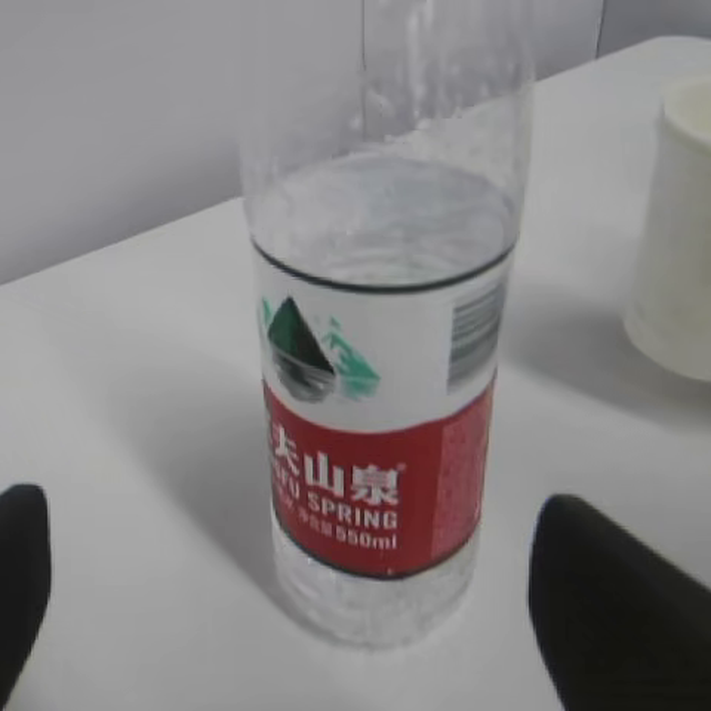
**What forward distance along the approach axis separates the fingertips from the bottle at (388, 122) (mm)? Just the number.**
399

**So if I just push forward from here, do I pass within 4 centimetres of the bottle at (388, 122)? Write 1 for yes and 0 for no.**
0

